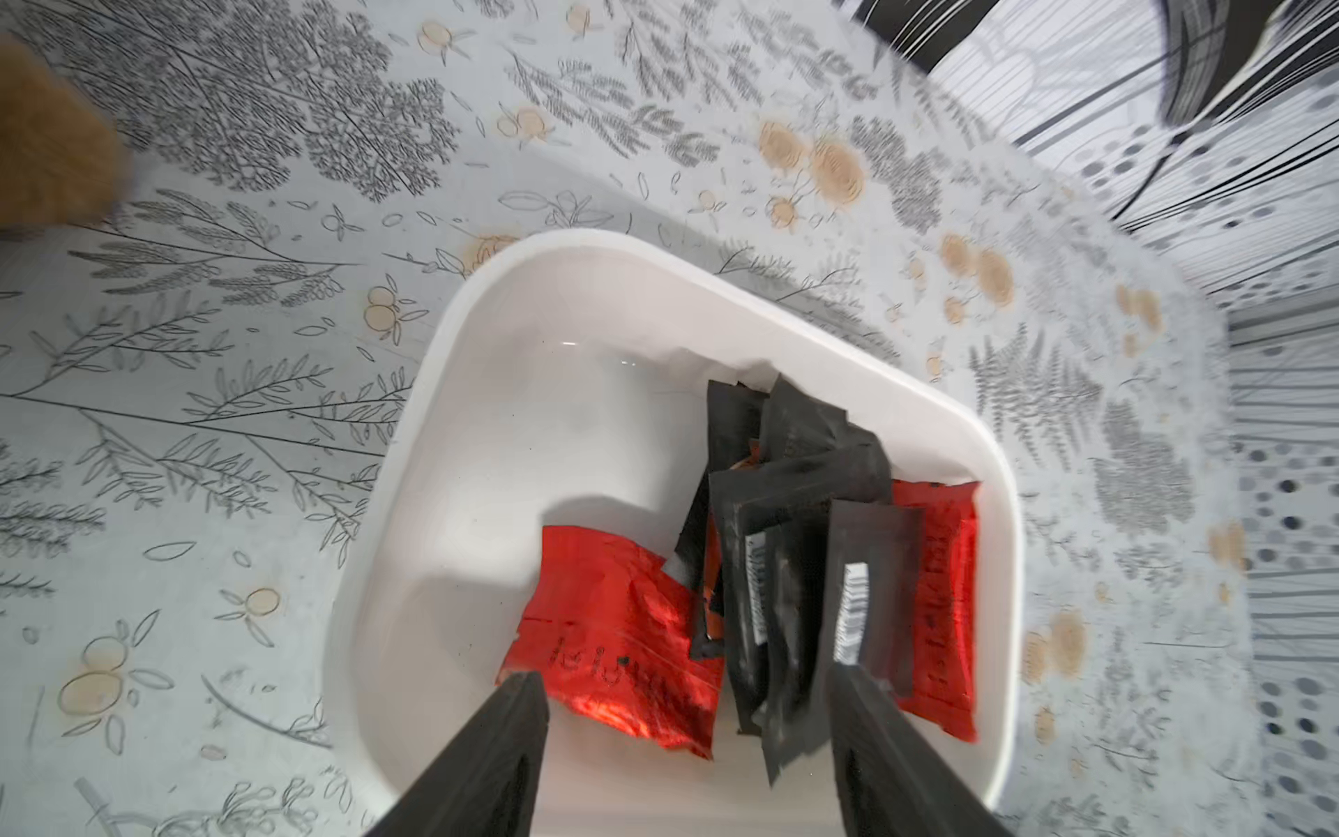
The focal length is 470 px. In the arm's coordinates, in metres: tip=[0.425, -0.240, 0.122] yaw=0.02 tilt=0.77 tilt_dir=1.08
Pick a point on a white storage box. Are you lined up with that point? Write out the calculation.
White storage box: pixel (435, 376)
Spot straight below the gripper: (588, 620)
Error right in the image ≈ -0.050 m
Error up in the image ≈ 0.066 m
Image right, in the arm's axes = (cos(yaw), sin(yaw)) = (cos(0.02), sin(0.02)) = (1.000, 0.020)
Image up, in the arm's axes = (-sin(yaw), cos(yaw)) = (-0.020, 1.000)
Move = error right × image right + error up × image up = -0.050 × (1.000, 0.020) + 0.066 × (-0.020, 1.000) = (-0.051, 0.065) m
Target = tip + move = (0.425, -0.240) + (-0.051, 0.065) = (0.374, -0.175) m
Distance to move = √((-0.051)² + 0.065²) = 0.083 m
Lined up (within 0.02 m)? 0.083 ≥ 0.02, so no
